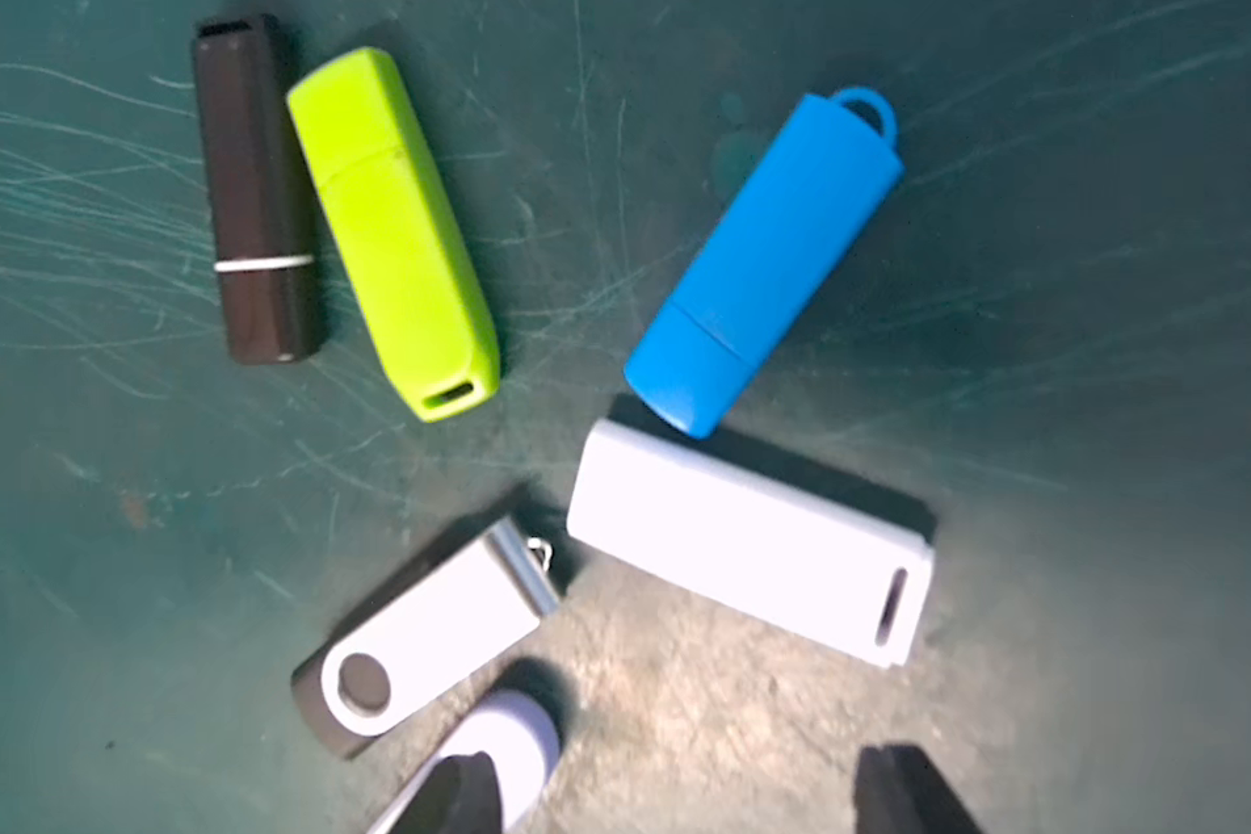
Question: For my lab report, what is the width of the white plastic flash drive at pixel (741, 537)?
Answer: 0.8 in

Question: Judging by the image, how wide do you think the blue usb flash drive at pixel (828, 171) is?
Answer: 0.7 in

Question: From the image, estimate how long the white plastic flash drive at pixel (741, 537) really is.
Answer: 2.3 in

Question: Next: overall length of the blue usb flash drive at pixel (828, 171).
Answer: 2.2 in

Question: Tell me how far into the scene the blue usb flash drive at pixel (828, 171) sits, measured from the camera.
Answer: 5.1 in

